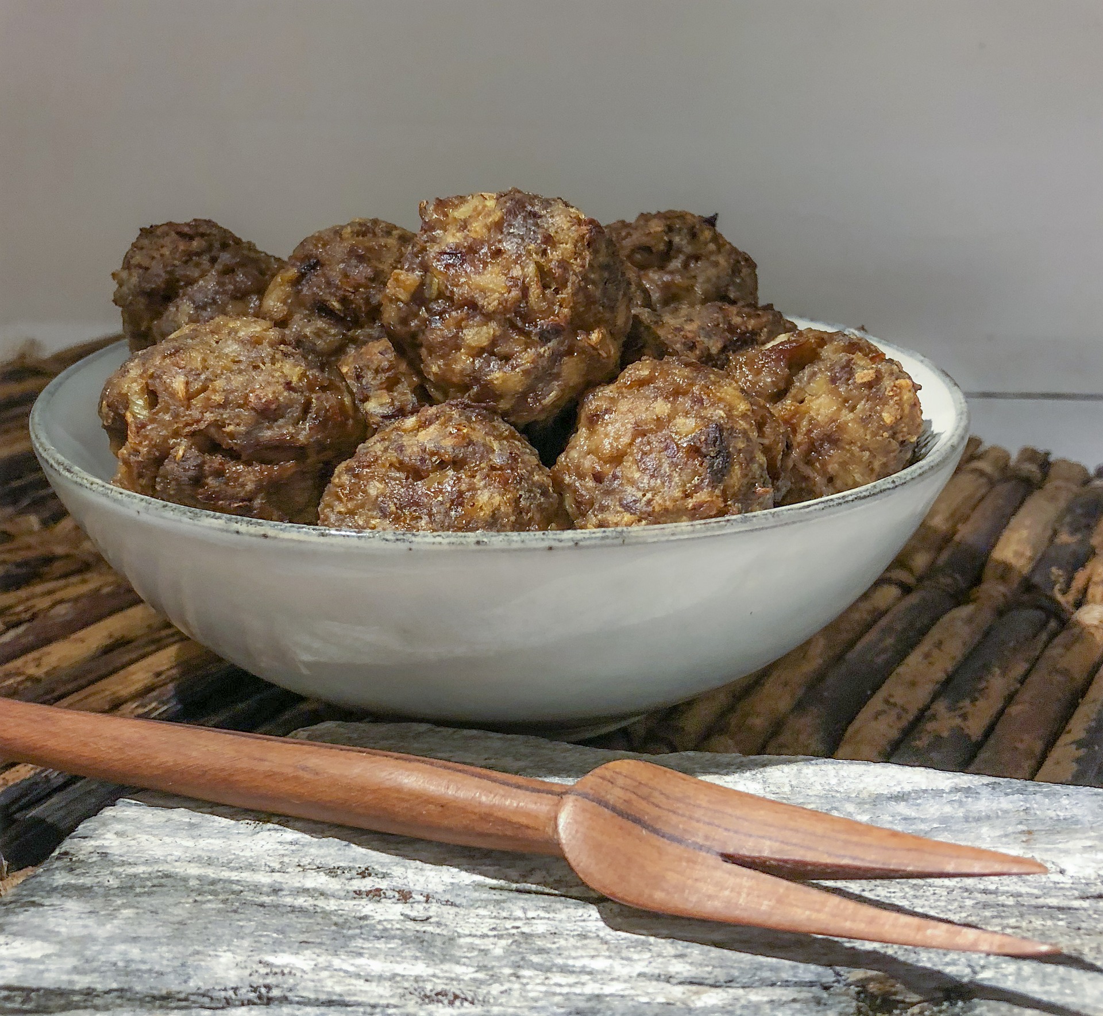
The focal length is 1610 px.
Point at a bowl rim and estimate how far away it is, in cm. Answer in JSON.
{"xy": [552, 536], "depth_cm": 25.5}
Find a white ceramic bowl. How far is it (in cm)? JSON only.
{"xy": [494, 580], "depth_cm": 26.0}
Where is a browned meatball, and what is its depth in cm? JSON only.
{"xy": [230, 421], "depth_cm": 28.9}
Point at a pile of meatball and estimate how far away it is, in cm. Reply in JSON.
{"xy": [485, 377], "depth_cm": 29.1}
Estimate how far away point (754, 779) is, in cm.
28.7
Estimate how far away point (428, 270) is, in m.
0.29
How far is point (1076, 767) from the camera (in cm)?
31.2
